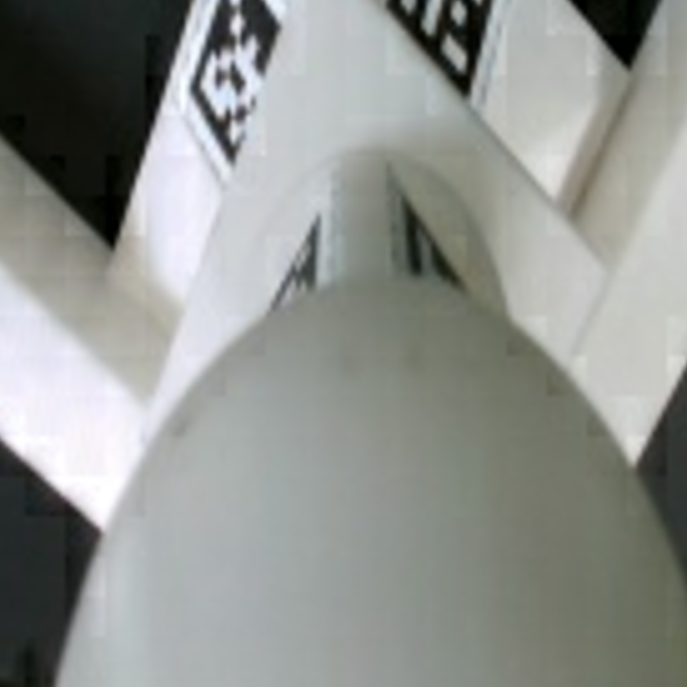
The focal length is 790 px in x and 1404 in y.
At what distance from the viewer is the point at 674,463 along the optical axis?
203 millimetres

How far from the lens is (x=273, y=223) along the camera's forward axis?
122 millimetres

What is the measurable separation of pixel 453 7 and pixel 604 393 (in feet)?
0.180

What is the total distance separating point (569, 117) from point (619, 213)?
1.5 centimetres

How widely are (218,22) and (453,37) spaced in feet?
0.159

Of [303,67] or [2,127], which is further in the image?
[2,127]

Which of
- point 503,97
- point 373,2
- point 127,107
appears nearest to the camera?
point 373,2

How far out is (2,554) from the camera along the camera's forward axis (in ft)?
0.681

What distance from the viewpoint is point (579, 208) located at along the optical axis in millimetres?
178

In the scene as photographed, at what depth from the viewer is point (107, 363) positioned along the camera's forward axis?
0.165 m

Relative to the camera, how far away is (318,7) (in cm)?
11.4

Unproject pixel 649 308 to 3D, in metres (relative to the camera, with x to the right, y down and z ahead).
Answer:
(0.062, -0.004, 0.160)

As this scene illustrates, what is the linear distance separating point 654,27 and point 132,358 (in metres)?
0.121

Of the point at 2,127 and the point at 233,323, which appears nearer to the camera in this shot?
the point at 233,323

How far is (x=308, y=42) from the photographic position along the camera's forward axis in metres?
0.115

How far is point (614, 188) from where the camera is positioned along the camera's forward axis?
16.7 centimetres

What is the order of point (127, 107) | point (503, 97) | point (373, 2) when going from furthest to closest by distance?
point (127, 107)
point (503, 97)
point (373, 2)

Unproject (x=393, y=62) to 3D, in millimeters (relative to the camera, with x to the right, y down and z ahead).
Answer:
(7, -23, 116)

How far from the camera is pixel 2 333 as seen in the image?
158 millimetres

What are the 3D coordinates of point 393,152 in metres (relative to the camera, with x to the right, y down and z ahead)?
(0.008, -0.016, 0.118)

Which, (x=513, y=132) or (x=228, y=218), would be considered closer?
(x=228, y=218)

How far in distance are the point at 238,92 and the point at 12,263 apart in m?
0.049

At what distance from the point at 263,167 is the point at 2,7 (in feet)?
0.291
